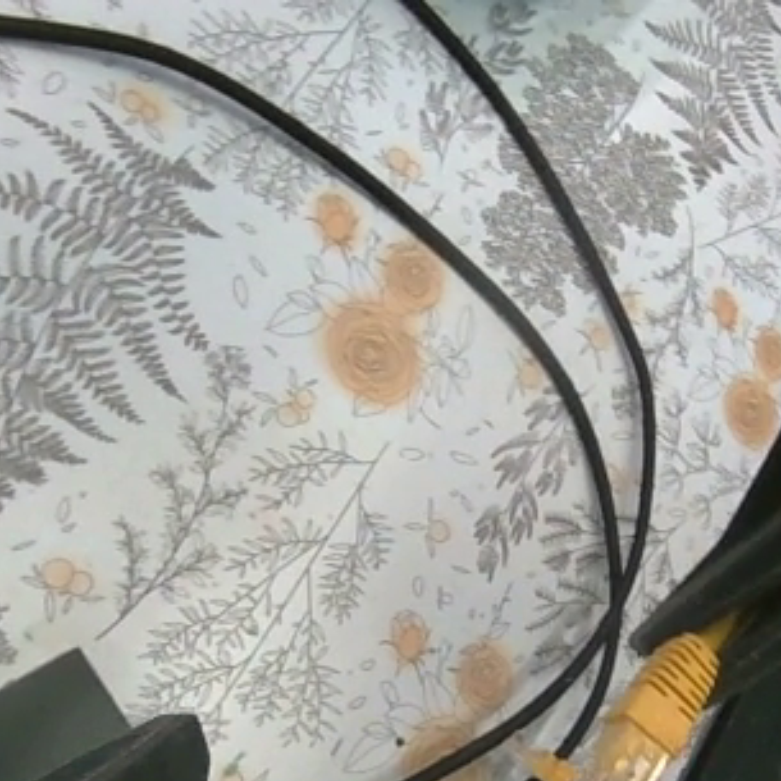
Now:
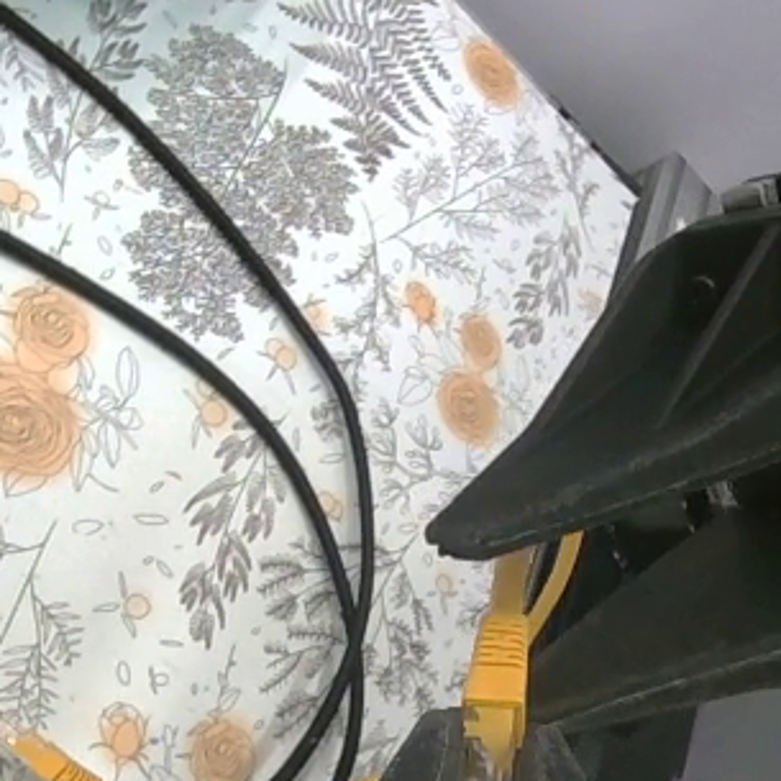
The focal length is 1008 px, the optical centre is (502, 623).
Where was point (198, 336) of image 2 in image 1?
[528, 306]
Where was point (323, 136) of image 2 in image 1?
[664, 145]
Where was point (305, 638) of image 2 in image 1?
[571, 592]
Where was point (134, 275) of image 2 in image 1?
[486, 244]
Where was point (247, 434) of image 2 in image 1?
[554, 399]
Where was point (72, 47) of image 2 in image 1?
[471, 42]
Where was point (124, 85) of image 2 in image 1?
[506, 80]
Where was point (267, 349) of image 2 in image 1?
[584, 328]
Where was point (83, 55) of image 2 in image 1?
[477, 50]
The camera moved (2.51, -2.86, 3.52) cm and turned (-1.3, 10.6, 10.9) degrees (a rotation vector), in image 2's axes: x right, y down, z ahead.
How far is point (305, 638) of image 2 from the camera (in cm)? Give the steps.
Same point in image 1: (571, 592)
Lens distortion: small
With the camera's turn undone = (571, 592) rotated by (1.3, -10.6, -10.9) degrees = (376, 574)
Disparity in x = 376 - 305 = 71 px
Pixels from centre = 376 - 502 = -126 px
Depth = (focal length * move right - pixels from centre * move ahead) / disparity = (1008 * 2.51 - (-126) * 3.52) / 71 = (2530.08 - (-443.52)) / 71 = 2973.6 / 71 = 41.9 cm
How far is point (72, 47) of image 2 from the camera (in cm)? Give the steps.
Same point in image 1: (471, 42)
Lens distortion: too large to triangulate
Depth ~ 39.7 cm
